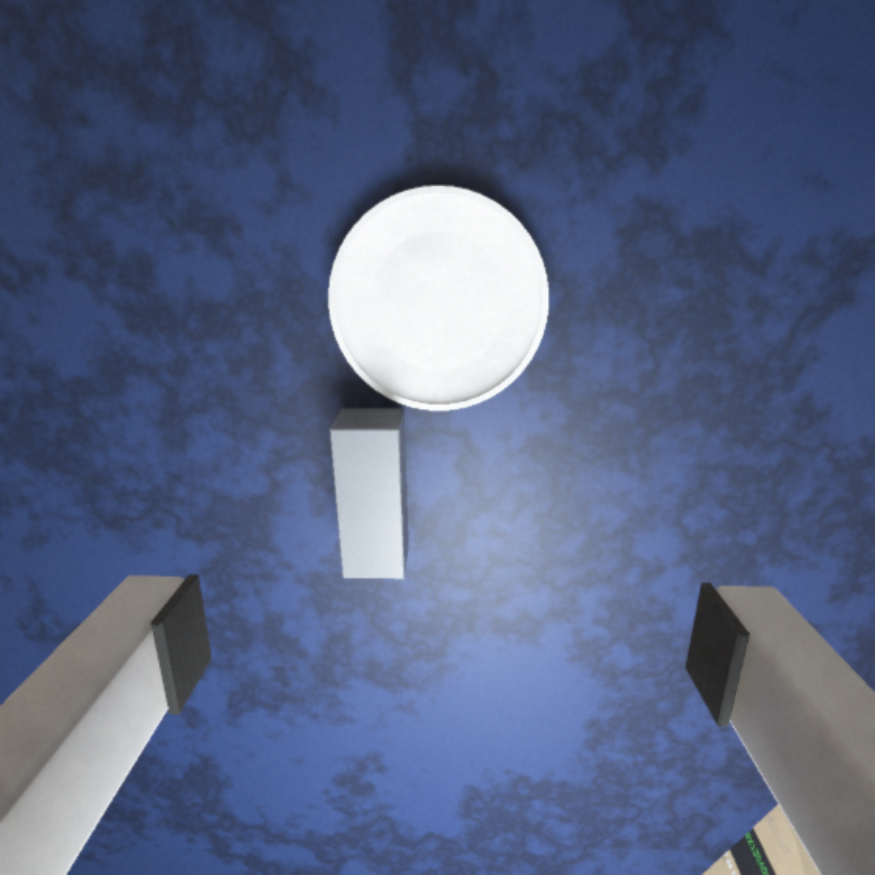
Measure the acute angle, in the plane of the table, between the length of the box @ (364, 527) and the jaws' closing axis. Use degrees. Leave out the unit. 89
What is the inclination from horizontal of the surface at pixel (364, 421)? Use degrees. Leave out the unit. 90
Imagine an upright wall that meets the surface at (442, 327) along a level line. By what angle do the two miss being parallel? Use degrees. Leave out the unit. 90
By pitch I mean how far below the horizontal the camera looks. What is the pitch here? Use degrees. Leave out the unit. 68
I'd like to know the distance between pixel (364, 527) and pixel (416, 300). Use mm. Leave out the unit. 169
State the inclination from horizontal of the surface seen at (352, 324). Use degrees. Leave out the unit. 22
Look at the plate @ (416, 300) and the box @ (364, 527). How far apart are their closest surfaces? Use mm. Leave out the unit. 7
